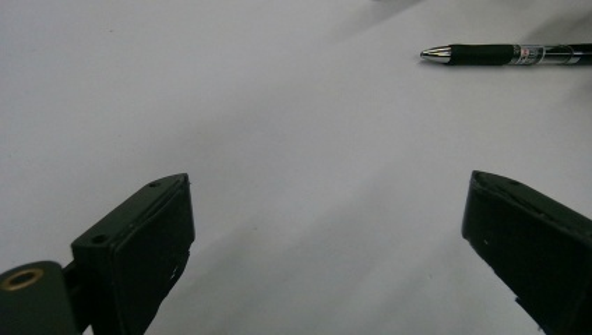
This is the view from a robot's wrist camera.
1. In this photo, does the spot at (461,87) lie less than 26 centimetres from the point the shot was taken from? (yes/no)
yes
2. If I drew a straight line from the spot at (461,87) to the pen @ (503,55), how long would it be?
3.5 centimetres
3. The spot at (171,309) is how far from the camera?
11.1 centimetres
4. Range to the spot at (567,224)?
6.2 centimetres
